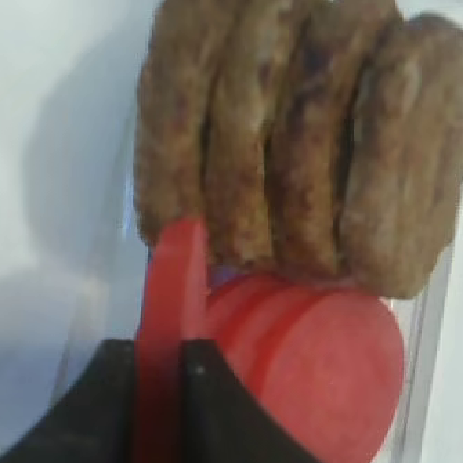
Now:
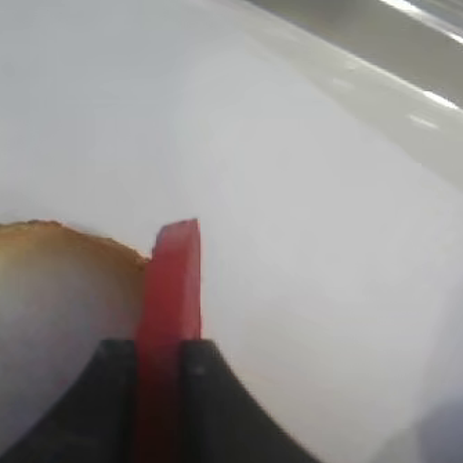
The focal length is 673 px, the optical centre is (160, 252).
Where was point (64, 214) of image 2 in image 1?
out of view
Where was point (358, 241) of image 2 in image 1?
out of view
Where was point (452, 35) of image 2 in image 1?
out of view
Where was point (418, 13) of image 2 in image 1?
out of view
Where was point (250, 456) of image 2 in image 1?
on the gripper
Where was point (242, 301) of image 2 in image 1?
out of view
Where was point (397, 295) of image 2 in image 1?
out of view
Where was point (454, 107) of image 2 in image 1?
out of view
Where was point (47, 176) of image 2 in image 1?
out of view
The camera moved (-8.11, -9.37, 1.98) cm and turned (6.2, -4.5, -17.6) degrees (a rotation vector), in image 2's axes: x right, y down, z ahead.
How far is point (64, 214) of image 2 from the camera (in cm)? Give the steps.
Match in image 1: out of view, so can't triangulate
Depth by eye ~ 21.2 cm
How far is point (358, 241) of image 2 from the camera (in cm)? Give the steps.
Match in image 1: out of view, so can't triangulate
Depth by eye ~ 22.2 cm
